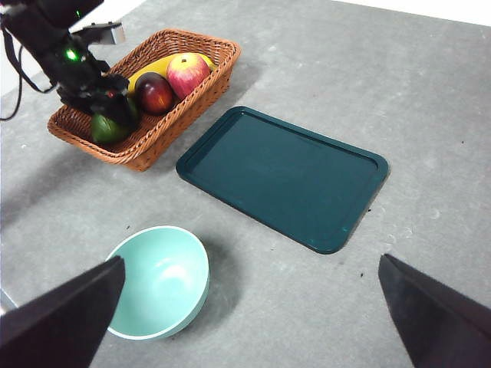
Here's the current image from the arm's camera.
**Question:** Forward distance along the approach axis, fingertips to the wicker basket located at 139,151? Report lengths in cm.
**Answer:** The remaining forward travel before the fingers are even with the wicker basket located at 139,151 is 34.2 centimeters.

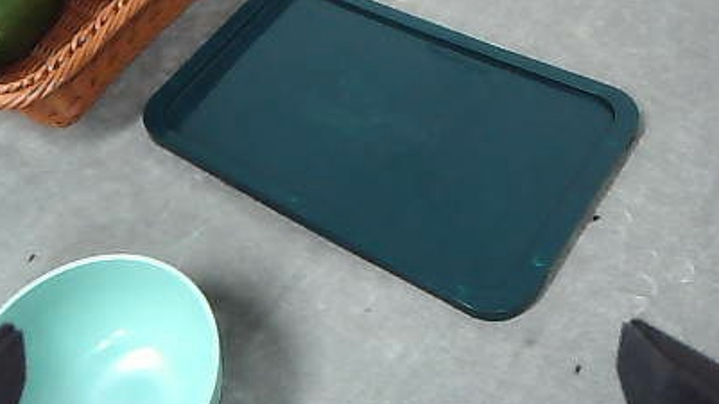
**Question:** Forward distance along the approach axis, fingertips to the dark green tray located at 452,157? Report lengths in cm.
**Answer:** The remaining forward travel before the fingers are even with the dark green tray located at 452,157 is 32.1 centimeters.

